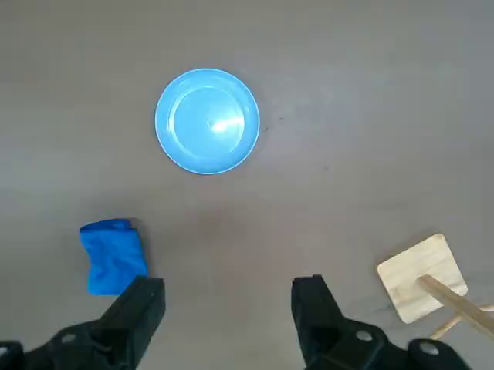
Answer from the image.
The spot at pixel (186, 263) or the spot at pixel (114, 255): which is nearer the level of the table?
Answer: spot at pixel (186, 263)
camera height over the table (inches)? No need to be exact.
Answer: 24
